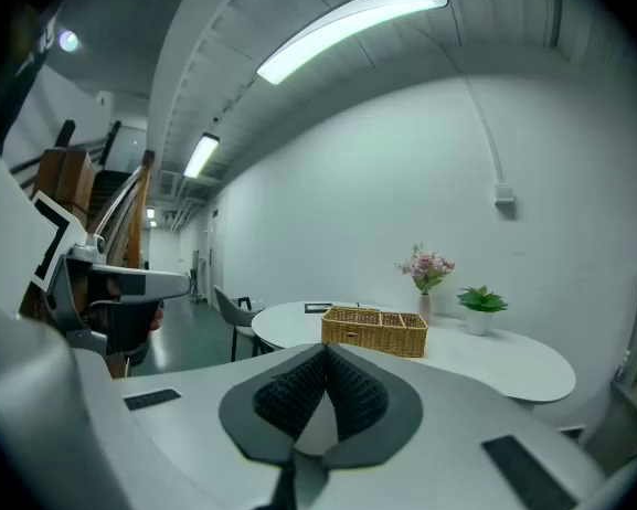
The z-distance from the camera to point (391, 341) is 0.38 m.
Relative to point (343, 250), point (233, 256) is further back by 1.15 m.
The difference in camera distance, point (195, 240) minus point (218, 142), is 2.16 m.
The camera depth at point (178, 182) is 2.74 m.
Point (176, 182) appears at a camera distance of 2.73 m.
Taking depth into account, point (178, 182) and point (218, 142) are 1.98 m apart.
